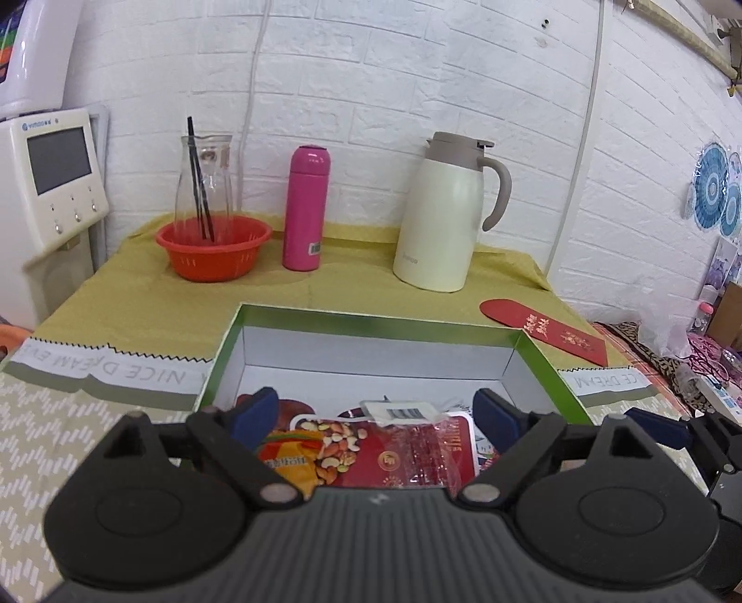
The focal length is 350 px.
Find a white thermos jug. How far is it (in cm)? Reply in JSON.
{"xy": [441, 218], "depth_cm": 52.7}
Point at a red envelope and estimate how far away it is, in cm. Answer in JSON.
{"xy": [580, 344], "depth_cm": 48.2}
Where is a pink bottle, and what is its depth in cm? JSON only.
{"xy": [310, 162], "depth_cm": 47.8}
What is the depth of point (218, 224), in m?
0.462
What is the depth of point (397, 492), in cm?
6.0
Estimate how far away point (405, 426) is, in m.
0.224
